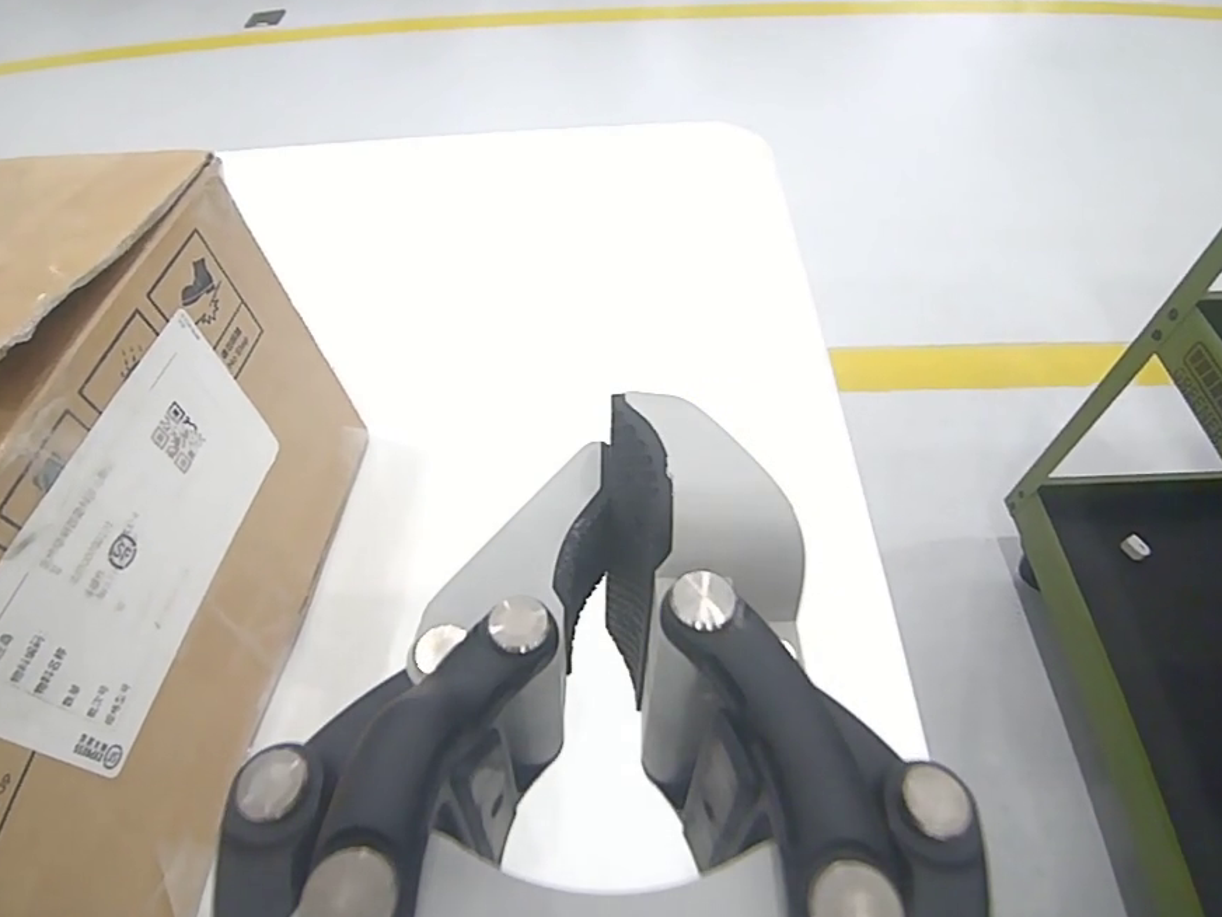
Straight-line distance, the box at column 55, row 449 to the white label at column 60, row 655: 55 mm.
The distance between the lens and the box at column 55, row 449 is 175 mm.
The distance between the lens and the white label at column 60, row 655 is 177 mm.
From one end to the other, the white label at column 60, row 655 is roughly 128 mm.
